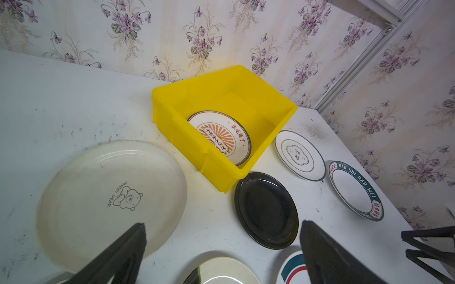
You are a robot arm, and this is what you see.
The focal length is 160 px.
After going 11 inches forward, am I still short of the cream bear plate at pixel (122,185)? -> Nope
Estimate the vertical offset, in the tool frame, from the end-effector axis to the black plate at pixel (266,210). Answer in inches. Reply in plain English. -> The up/down move of the end effector in its own frame that lines it up with the black plate at pixel (266,210) is 7.8 inches down.
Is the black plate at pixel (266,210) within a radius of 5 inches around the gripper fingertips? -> Nope
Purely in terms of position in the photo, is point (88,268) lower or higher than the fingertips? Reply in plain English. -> Point (88,268) is lower in the photo.
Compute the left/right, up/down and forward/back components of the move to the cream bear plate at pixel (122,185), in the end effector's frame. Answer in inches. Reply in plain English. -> It's 7.0 inches left, 4.2 inches down and 6.2 inches forward in the gripper's frame.
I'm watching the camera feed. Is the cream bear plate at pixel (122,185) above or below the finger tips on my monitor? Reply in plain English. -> The cream bear plate at pixel (122,185) appears above the finger tips in the picture.
